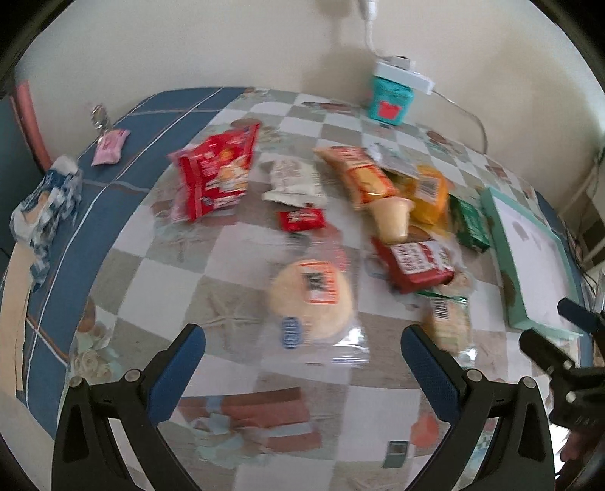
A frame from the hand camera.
The estimated depth of point (390, 394) from the camera is 149 millimetres.
The real-world distance between point (428, 373) and point (362, 442) is approximately 104 millimetres.
Of point (249, 96) and point (335, 364), the one in front from the camera's view is point (335, 364).
Measured from the camera, point (352, 354) is 165 millimetres away.
Of point (262, 105) and point (428, 373), the camera is farther from point (262, 105).
Between point (352, 354) and point (390, 394), the distance is 47 millimetres.
